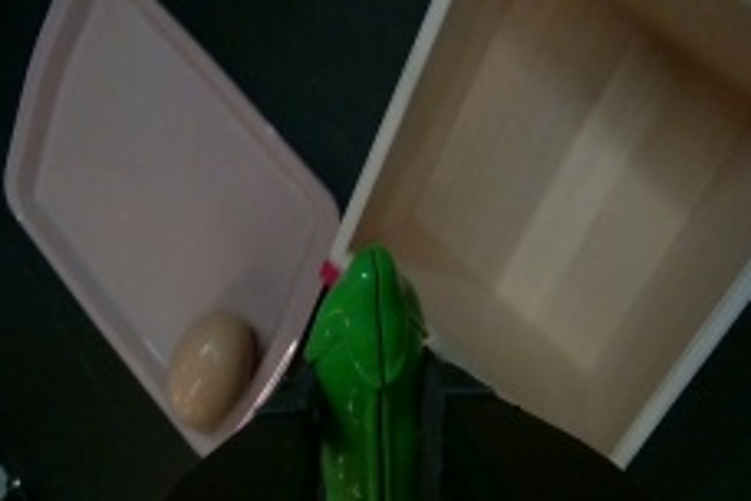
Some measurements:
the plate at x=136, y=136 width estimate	23.7 cm
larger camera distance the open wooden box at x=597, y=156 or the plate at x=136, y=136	the plate
